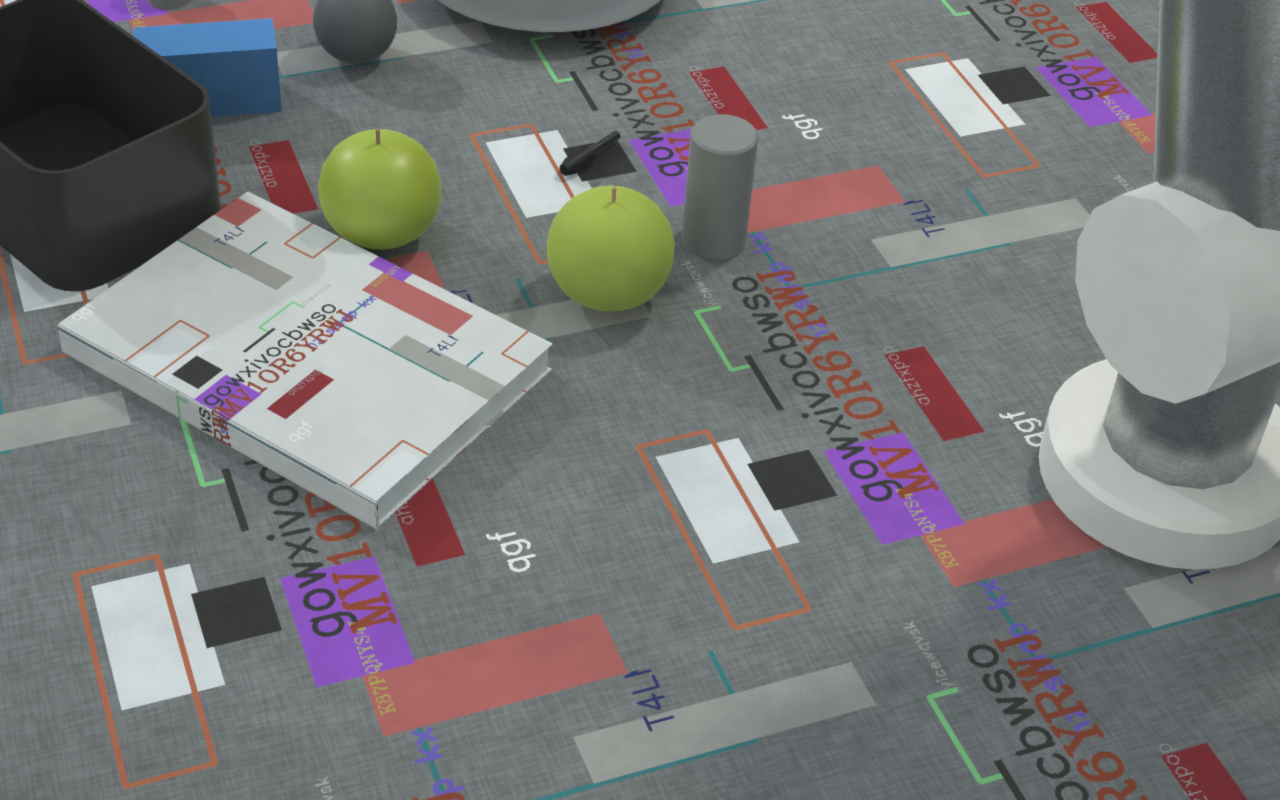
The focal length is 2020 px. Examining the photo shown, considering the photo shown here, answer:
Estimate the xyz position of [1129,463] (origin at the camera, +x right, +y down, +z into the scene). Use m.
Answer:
(0.263, 0.034, 1.081)

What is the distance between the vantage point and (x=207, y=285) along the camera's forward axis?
116.9 cm

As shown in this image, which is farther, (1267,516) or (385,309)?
(385,309)

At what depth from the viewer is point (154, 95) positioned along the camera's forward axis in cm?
124.7

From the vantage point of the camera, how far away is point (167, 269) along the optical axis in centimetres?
117.8

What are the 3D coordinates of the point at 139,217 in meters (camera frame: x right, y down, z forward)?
(-0.295, -0.108, 1.189)

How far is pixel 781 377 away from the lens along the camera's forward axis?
1.17 metres

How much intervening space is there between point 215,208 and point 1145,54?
0.67 m

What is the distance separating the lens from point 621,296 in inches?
46.06

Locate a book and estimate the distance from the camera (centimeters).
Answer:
(308, 355), 113.0 centimeters

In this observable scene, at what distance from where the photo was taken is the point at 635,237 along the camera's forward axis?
3.801 ft

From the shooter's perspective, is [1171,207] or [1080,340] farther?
[1080,340]

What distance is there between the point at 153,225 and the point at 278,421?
18.6cm

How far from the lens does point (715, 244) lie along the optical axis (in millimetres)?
1237

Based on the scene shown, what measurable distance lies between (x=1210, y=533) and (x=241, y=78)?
0.68 meters

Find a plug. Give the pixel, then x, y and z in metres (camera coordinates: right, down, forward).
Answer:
(586, 155), at (-0.035, -0.158, 1.300)

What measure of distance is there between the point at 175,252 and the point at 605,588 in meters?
0.35

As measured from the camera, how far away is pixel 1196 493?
106.8cm

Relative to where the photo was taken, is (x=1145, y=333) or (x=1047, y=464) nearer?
(x=1145, y=333)
